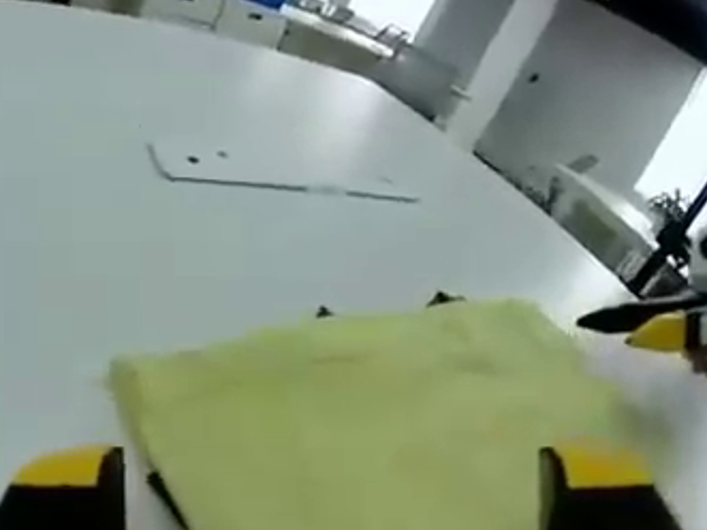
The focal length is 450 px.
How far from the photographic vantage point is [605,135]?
4.24 m

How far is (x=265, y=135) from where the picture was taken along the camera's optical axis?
0.45 metres

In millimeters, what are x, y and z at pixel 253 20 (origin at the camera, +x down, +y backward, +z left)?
(-1264, -2044, 504)

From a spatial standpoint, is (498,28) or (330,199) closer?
(330,199)

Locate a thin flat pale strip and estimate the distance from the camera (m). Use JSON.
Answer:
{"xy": [268, 174], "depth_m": 0.370}

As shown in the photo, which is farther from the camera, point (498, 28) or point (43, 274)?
point (498, 28)

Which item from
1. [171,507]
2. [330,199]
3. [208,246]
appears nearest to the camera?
[171,507]

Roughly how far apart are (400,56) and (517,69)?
224.2 cm

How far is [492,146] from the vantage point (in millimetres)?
5117

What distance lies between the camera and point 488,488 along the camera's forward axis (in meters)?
0.20

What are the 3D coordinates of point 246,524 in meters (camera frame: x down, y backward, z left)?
(0.090, -0.135, 0.036)

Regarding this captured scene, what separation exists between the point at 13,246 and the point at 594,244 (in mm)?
2782

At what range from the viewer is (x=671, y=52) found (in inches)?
141.13

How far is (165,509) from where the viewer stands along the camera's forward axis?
12.9 centimetres

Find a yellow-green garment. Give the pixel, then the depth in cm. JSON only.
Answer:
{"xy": [368, 471], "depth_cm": 17.8}

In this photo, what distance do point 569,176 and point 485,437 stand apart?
2.28 metres

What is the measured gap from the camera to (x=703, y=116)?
11.390 ft

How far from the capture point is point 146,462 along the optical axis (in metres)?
0.14

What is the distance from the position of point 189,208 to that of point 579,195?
7.389ft
